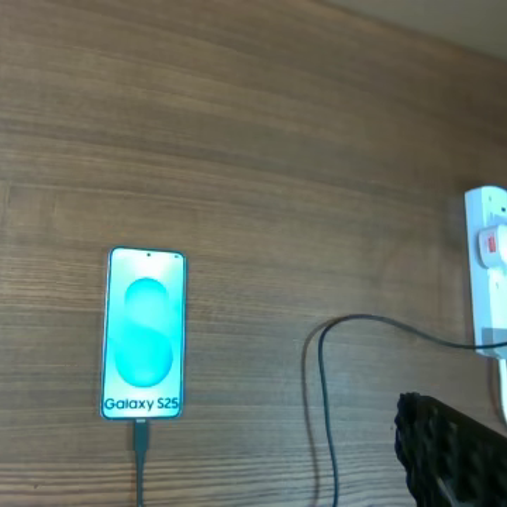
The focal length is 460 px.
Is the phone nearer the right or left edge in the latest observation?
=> Left.
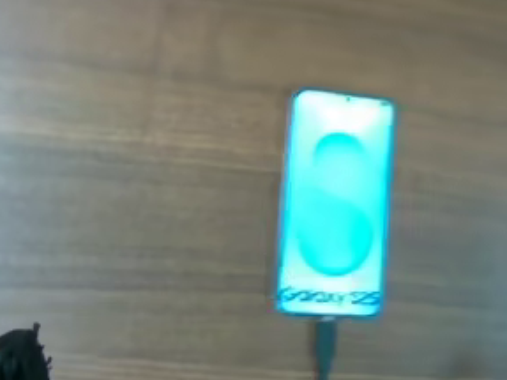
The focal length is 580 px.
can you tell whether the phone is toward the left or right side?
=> Right.
